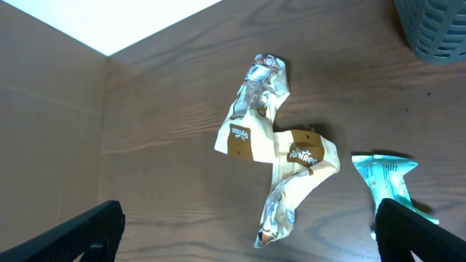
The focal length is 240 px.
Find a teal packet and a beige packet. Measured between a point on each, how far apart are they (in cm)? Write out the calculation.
Teal packet: pixel (382, 169), depth ≈ 34.1 cm
Beige packet: pixel (245, 137), depth ≈ 45.0 cm
Gap across the image ≈ 20.0 cm
Depth gap = 45.0 - 34.1 = 10.9 cm
Straight-line distance = sqrt(gap across the image^2 + depth gap^2) = sqrt(20.0^2 + 10.9^2) = 22.8 cm
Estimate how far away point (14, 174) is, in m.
0.528
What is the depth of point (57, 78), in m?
0.648
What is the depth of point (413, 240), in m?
0.072
